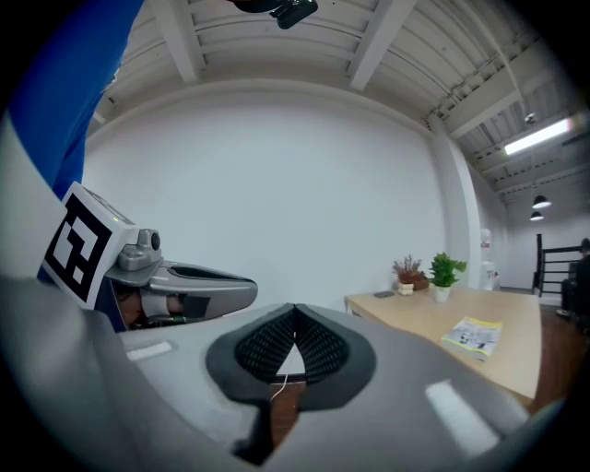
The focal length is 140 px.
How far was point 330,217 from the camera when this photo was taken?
94.3 cm

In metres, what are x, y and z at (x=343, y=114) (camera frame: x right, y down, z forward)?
(0.453, -1.170, 1.060)

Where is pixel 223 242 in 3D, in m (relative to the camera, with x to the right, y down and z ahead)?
(-0.479, 0.055, 0.840)

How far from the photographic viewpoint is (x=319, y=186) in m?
0.952

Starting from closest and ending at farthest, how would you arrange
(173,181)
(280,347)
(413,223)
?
(280,347) → (173,181) → (413,223)

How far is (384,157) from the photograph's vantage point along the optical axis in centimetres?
107.3

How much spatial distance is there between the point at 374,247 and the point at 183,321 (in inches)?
44.23

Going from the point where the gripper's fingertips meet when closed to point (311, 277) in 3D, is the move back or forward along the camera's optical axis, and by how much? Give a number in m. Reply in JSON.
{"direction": "forward", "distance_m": 0.785}

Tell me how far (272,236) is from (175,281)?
31.48 inches

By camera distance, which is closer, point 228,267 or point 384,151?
point 228,267

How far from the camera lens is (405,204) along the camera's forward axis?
105.8 cm

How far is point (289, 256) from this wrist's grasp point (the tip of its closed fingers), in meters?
0.786

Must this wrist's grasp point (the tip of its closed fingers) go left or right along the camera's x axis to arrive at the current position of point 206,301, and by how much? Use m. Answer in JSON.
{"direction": "left", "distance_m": 0.066}

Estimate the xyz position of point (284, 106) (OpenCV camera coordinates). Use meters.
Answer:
(-0.114, -1.165, 0.986)

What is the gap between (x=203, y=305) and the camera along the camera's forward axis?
0.092 m

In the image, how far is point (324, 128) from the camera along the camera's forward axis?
1.010 metres

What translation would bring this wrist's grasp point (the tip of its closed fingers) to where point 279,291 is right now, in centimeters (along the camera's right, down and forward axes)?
(-10.5, 32.1, 75.3)

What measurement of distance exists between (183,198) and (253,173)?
0.546 m

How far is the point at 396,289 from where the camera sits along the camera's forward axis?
0.960 m

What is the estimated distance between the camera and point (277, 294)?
2.809ft

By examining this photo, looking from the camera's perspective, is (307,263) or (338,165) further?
(338,165)

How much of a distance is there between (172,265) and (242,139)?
1148mm

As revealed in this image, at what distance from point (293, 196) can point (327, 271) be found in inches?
22.01

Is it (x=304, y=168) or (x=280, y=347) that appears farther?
(x=304, y=168)

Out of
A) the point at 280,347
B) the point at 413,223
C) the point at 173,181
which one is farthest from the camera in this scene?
the point at 413,223

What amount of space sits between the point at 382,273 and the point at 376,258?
0.133 metres

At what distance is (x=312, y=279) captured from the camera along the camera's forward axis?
89.2 cm
